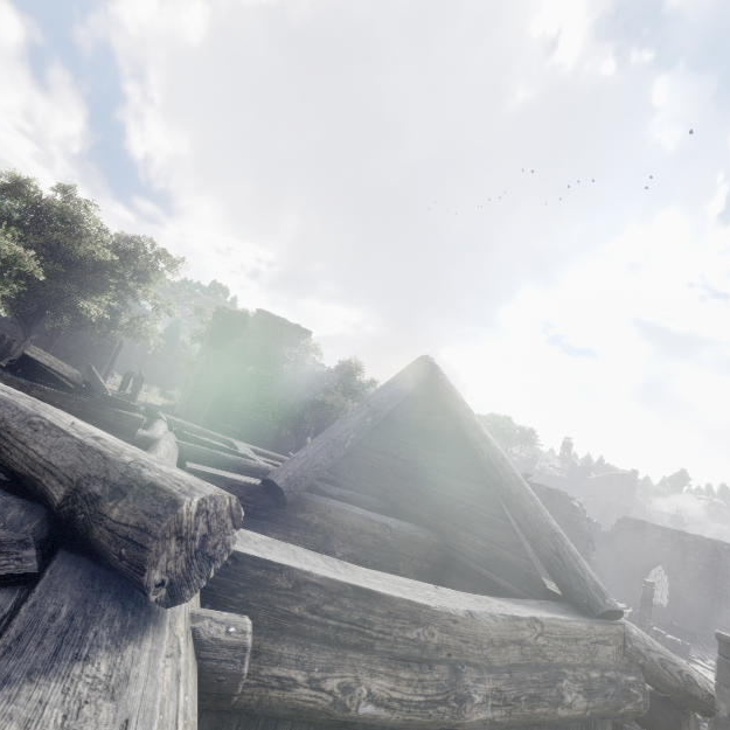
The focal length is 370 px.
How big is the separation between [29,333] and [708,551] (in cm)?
4375

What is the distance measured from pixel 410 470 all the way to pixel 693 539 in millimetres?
34170

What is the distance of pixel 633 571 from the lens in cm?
3100

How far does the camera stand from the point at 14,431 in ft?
6.63

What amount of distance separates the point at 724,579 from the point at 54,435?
1540 inches

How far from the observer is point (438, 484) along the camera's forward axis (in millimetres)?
6641

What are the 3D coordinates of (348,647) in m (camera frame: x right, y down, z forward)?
(-0.11, 1.88, 2.48)

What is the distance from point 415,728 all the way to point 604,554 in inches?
1558

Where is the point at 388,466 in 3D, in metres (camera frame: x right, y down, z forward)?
(0.51, 2.25, 8.18)

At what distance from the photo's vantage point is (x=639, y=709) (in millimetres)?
3710

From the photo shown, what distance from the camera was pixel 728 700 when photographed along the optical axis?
25.3 ft

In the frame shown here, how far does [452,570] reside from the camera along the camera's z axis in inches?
225

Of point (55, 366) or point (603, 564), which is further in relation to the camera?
point (603, 564)

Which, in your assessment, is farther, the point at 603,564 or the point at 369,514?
the point at 603,564

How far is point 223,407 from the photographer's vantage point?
2913 centimetres

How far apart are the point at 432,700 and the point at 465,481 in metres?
3.73

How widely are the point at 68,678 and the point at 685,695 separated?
640 cm

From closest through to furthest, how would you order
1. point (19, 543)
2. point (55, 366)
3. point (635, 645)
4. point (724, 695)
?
point (19, 543)
point (635, 645)
point (55, 366)
point (724, 695)

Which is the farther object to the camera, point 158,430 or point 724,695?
point 724,695

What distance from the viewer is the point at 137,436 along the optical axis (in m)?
5.54

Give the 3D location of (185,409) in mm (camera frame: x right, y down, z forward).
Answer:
(-10991, 2774, 22757)

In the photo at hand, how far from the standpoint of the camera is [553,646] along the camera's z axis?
3385 millimetres

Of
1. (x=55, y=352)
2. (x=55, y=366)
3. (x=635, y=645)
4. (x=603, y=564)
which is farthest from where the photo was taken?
(x=603, y=564)
